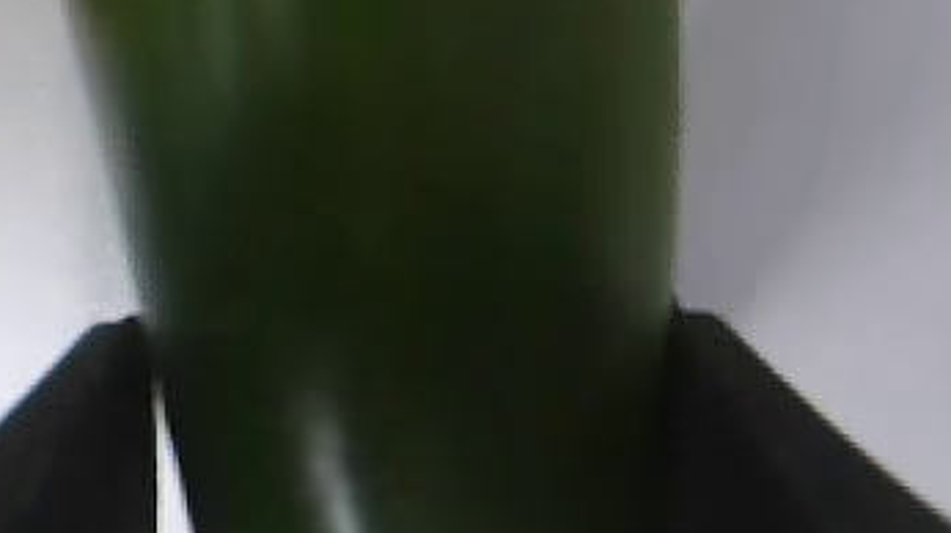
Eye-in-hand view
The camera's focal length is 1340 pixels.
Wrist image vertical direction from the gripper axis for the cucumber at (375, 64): Up.
